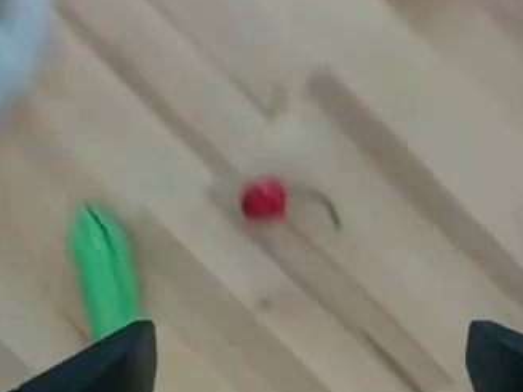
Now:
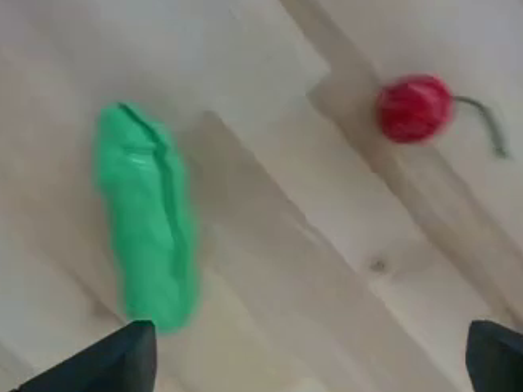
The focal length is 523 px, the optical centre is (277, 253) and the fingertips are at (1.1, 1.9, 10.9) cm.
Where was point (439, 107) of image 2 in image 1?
[277, 194]
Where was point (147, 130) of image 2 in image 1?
[100, 223]
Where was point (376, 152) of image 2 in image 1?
[250, 228]
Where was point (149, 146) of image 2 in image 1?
[102, 233]
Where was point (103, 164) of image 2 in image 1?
[75, 245]
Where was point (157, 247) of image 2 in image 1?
[110, 297]
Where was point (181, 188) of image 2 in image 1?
[123, 257]
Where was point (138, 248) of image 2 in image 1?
[97, 298]
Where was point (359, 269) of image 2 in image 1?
[250, 307]
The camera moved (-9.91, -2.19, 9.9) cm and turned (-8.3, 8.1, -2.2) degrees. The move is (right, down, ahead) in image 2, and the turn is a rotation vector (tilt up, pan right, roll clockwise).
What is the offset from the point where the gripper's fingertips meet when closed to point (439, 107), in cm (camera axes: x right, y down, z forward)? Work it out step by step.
Match in image 1: (277, 194)
Lens distortion: small
Without the rotation = (277, 194) rotated by (8.3, -8.1, 2.2) degrees = (205, 113)
Parallax in x = 205 − 439 = -234 px
Pixels from centre = 205 − 277 = -72 px
Depth = (focal length × move right − pixels from centre × move ahead) / parallax = (523 × (-9.91) − (-72) × 9.9) / (-234) = (-5182.93 − (-712.8)) / (-234) = -4470.13 / (-234) = 19.1 cm
Right of the camera = (x − centre x) × depth / focal length = (439 − 277) × 19.1 / 523 = 5.9 cm
Down from the camera = (y − centre y) × depth / focal length = (107 − 253) × 19.1 / 523 = -5.3 cm
Offset = (right, down, depth) − fingertips = (5.9, -5.3, 19.1) − (1.1, 1.9, 10.9) = (4.8, -7.2, 8.2) cm
Is that point where the fingertips would close? no
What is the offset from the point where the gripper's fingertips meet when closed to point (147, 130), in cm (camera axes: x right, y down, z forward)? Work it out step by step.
Match in image 1: (100, 223)
Lens distortion: small
Without the rotation = (100, 223) rotated by (8.3, -8.1, 2.2) degrees = (11, 132)
Parallax in x = 11 − 147 = -136 px
Pixels from centre = 11 − 277 = -266 px
Depth = (focal length × move right − pixels from centre × move ahead) / parallax = (523 × (-9.91) − (-266) × 9.9) / (-136) = (-5182.93 − (-2633.4)) / (-136) = -2549.53 / (-136) = 18.7 cm
Right of the camera = (x − centre x) × depth / focal length = (147 − 277) × 18.7 / 523 = -4.6 cm
Down from the camera = (y − centre y) × depth / focal length = (130 − 253) × 18.7 / 523 = -4.4 cm
Offset = (right, down, depth) − fingertips = (-4.6, -4.4, 18.7) − (1.1, 1.9, 10.9) = (-5.7, -6.3, 7.8) cm
Is that point where the fingertips would close? no
